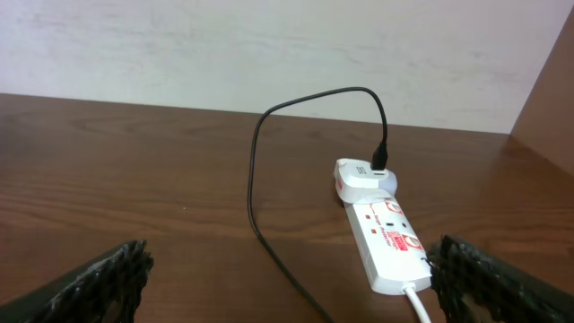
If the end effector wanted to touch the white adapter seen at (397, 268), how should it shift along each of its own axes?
104 mm right, 132 mm down and 131 mm forward
